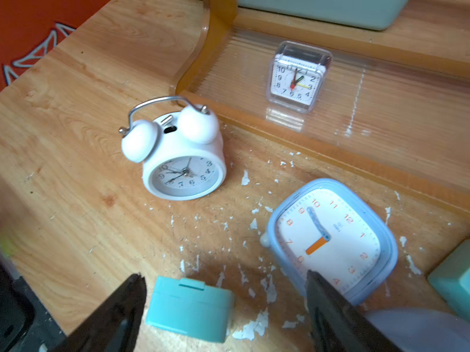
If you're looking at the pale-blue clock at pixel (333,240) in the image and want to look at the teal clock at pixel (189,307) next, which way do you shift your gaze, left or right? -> Left
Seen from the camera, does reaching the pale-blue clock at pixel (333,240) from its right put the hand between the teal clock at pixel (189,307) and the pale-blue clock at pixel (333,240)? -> No
